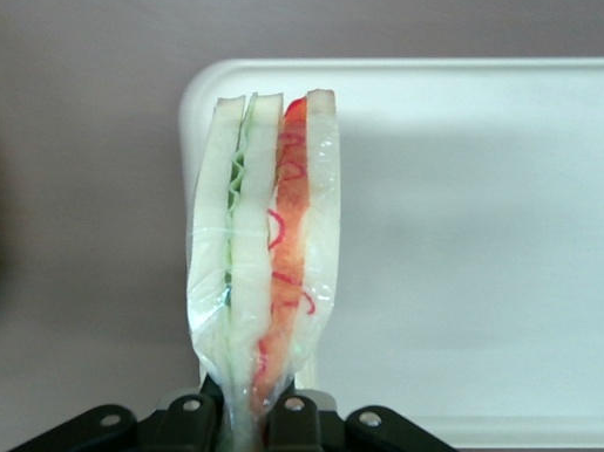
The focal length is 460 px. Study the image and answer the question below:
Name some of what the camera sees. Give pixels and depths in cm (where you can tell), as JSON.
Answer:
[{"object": "clear-wrapped sandwich", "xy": [265, 266]}, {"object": "tray", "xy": [499, 241], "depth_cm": 28.6}]

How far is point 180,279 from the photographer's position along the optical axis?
0.29m

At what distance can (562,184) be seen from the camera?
0.27 meters

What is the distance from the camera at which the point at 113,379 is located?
1.054 feet

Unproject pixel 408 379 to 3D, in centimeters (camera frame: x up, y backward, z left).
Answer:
(-10.8, -32.0, -7.4)

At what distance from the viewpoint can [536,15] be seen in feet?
0.81

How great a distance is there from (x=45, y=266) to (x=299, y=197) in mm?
230

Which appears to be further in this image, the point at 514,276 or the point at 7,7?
the point at 514,276

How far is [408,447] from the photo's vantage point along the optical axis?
0.326 feet

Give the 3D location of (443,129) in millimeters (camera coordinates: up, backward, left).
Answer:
(56, -263, -82)

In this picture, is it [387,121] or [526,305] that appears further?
[526,305]

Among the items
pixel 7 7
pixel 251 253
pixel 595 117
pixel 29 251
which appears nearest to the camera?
pixel 251 253

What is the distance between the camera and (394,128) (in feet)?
0.86

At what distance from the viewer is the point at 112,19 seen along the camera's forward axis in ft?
0.80

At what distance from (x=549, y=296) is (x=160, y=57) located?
283 mm

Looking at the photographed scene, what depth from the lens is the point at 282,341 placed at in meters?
0.12

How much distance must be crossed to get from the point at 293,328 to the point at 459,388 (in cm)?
24.4

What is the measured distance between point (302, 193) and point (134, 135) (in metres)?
0.17
